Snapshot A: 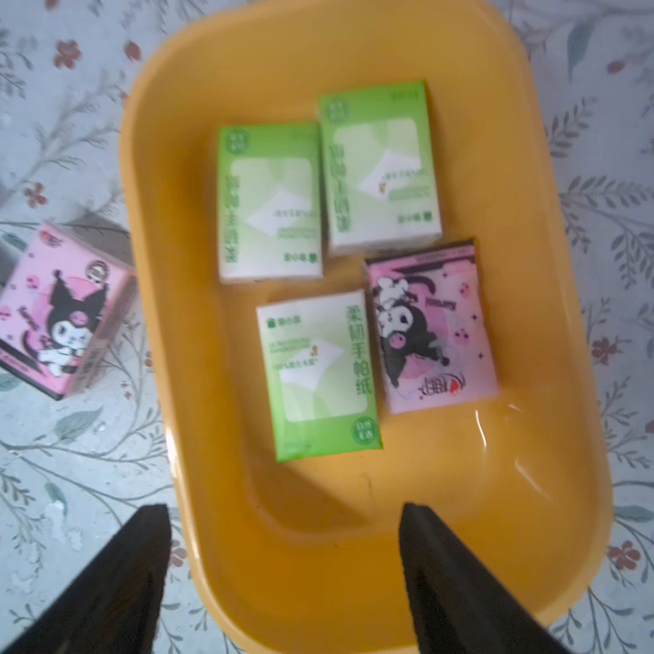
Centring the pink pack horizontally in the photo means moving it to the left.
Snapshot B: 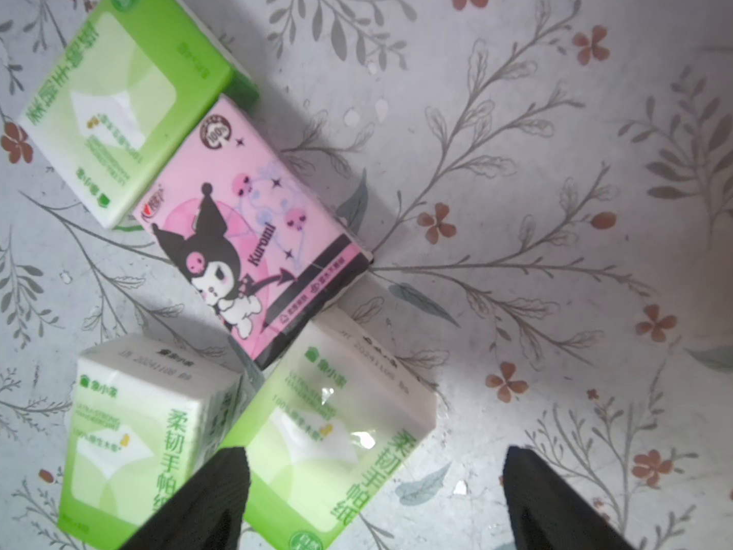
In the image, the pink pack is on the left.
